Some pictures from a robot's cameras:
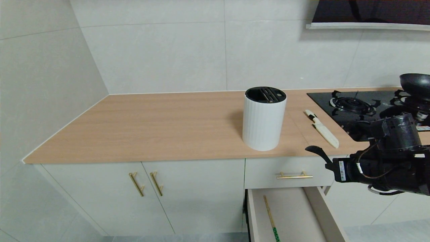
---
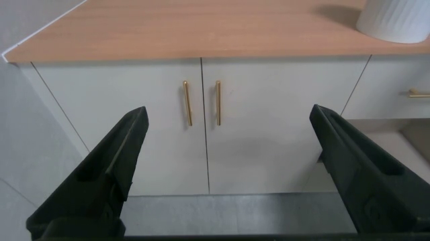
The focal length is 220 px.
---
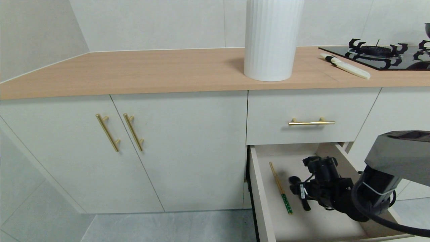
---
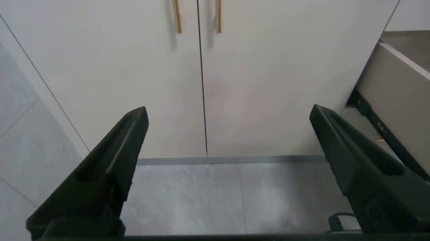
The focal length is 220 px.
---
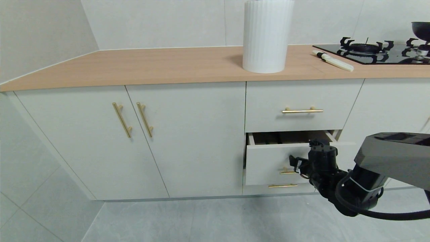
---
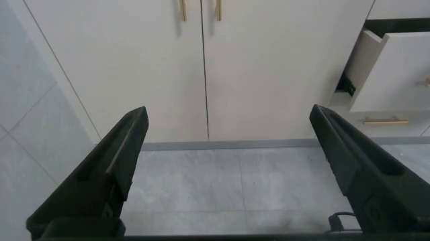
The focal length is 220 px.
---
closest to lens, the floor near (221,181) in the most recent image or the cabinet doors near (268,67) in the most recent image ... cabinet doors
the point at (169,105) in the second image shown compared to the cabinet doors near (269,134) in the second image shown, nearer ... point at (169,105) in the second image shown
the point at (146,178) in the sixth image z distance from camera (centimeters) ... 89.5
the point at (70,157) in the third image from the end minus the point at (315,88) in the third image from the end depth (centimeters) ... 12.9
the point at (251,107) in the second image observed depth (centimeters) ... 62.2
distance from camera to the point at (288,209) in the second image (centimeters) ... 106.0
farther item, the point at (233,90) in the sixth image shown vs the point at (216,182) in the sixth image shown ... point at (216,182) in the sixth image shown
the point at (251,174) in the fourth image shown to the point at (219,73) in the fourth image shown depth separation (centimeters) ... 34.3
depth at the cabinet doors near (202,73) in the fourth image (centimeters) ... 55.4
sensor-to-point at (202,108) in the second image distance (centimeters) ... 62.2
